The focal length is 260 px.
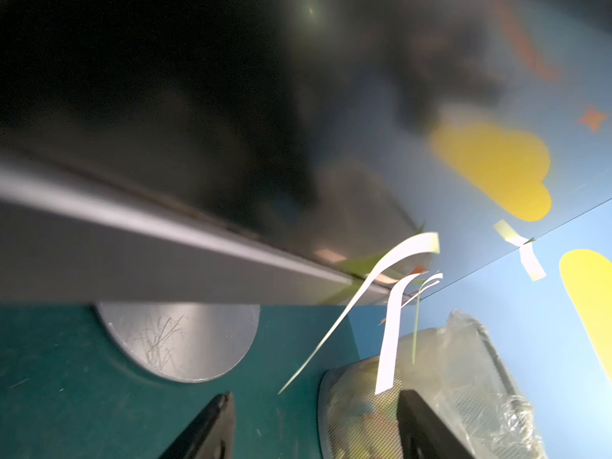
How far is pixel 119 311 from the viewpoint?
0.194m

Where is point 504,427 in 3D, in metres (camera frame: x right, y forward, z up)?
(0.212, 0.252, -0.197)

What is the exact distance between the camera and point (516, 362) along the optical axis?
0.555m

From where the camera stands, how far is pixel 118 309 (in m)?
0.193

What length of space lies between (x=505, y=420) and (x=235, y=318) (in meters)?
0.310

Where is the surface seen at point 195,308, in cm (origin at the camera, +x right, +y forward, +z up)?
(-10.6, 25.1, -7.2)

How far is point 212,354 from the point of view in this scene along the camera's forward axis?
25.0cm

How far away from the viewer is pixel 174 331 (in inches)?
8.88

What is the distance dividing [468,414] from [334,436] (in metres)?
0.185

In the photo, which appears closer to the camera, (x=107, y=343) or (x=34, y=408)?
(x=34, y=408)

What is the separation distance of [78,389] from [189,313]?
3.47 inches

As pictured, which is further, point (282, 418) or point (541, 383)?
point (541, 383)

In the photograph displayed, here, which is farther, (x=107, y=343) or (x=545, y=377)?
(x=545, y=377)

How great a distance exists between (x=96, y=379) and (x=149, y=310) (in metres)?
0.052

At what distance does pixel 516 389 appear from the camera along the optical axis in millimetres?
264

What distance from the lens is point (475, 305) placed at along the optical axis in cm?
61.3

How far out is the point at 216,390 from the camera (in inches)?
9.87
